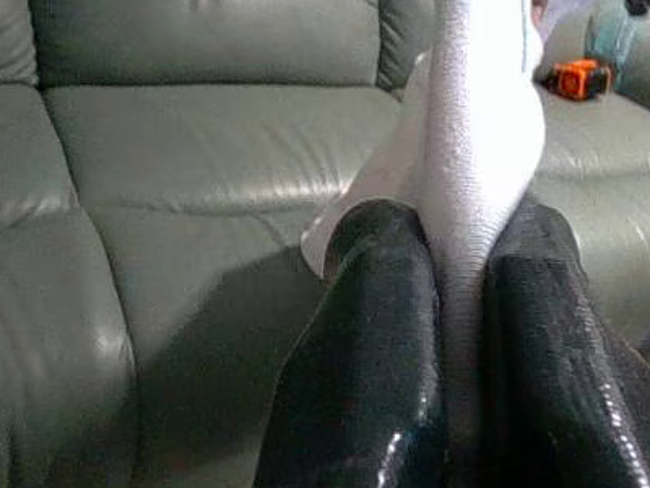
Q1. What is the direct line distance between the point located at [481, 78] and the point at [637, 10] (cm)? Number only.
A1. 43.2

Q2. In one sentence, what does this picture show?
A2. Two dark, shiny gripper fingers hold a whitish, textured item in front of a grey-green leather-look sofa, with a small orange and black object off to the right.

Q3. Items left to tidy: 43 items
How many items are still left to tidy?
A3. 43 items

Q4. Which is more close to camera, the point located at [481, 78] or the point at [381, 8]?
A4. point located at [481, 78]

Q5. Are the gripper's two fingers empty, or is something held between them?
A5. Something is held between them

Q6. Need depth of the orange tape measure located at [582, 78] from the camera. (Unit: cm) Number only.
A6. 120.4

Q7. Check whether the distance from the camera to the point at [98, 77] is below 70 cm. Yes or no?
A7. No

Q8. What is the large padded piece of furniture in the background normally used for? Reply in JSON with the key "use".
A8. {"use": "sitting or lounging on"}

